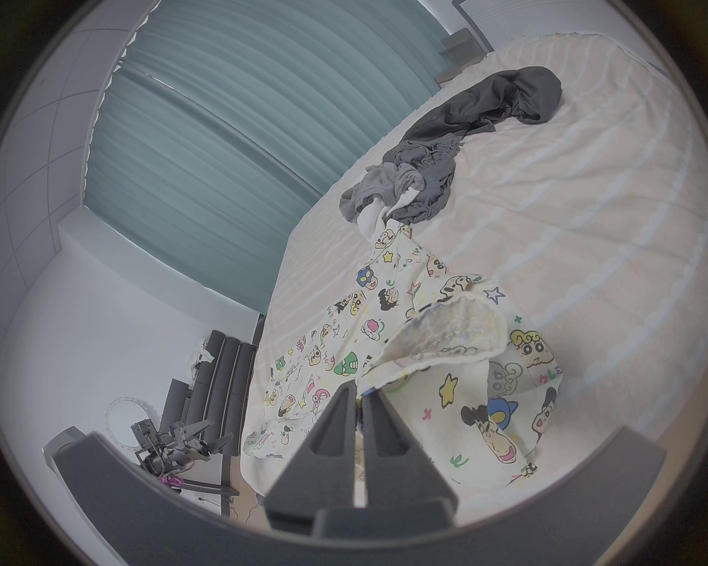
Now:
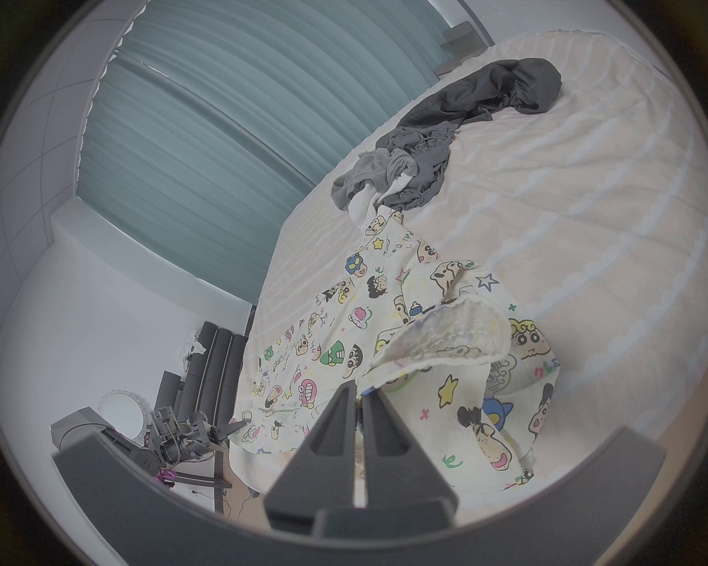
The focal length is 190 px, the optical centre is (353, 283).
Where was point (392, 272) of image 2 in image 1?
[403, 286]
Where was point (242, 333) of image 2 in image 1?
[250, 341]
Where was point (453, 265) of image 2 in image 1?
[462, 280]
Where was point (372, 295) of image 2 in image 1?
[383, 308]
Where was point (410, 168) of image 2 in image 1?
[417, 183]
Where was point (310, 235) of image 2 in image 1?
[318, 246]
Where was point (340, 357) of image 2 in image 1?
[353, 368]
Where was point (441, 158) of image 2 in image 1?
[447, 171]
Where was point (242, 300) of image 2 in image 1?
[249, 309]
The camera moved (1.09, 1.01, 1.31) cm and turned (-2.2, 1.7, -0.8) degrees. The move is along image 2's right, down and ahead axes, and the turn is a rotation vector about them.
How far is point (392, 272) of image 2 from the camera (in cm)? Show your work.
Match in image 1: (403, 286)
Lens distortion: small
Without the rotation = (403, 286) rotated by (2.2, -1.7, 0.8) degrees = (397, 279)
Shift in y = 279 - 272 = 7 px, too small to triangulate
Depth by eye ≈ 26.2 cm
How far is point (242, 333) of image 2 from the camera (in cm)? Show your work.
Match in image 1: (250, 341)
Lens distortion: too large to triangulate
Depth by eye ≈ 195.4 cm
